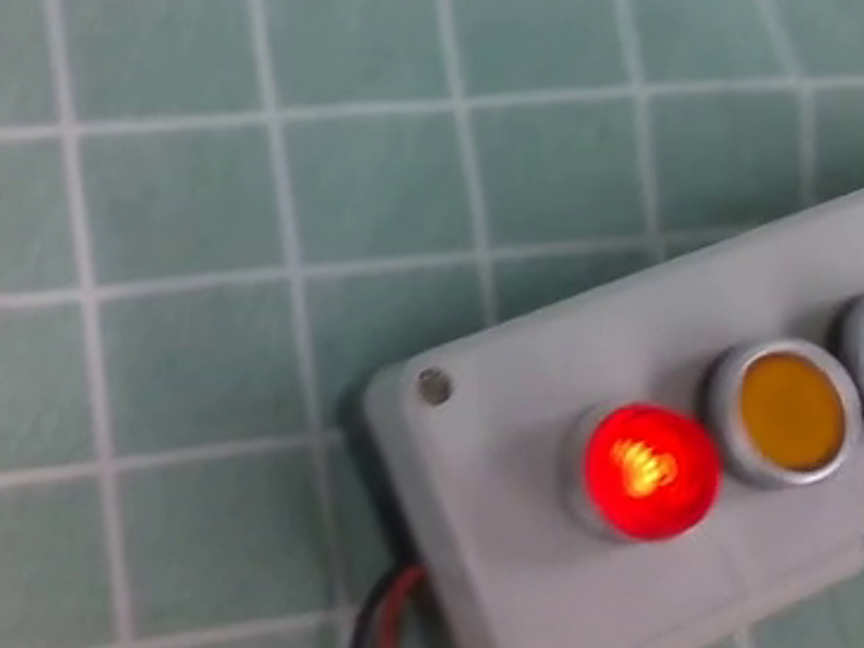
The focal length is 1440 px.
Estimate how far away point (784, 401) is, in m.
0.278
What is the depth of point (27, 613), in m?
0.304
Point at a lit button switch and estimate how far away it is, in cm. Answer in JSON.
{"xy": [650, 472], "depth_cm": 25.9}
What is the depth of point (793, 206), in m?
0.374
